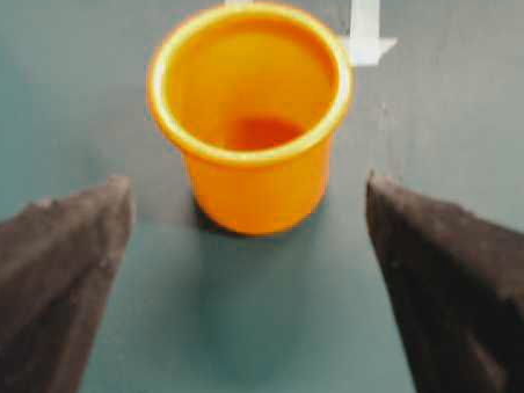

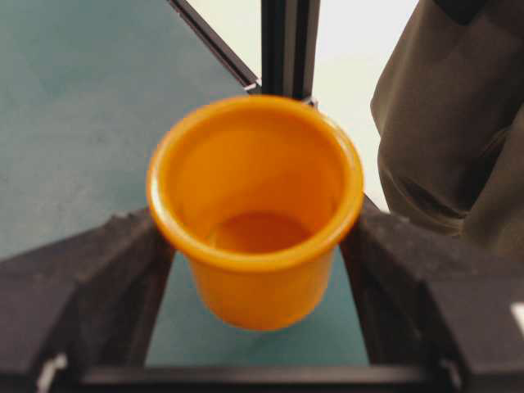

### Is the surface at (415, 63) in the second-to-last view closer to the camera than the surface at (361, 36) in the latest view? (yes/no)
yes

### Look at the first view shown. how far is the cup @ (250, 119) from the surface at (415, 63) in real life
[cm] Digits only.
7.3

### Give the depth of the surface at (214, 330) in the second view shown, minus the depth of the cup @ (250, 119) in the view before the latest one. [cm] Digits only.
-6.2

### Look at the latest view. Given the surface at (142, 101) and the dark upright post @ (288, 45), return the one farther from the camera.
surface at (142, 101)

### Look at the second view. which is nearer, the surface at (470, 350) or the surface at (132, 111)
surface at (470, 350)

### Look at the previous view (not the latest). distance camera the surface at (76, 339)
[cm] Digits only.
13.3

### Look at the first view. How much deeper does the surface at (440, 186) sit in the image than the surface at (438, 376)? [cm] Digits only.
12.2

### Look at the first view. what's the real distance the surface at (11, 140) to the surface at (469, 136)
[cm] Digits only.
16.5

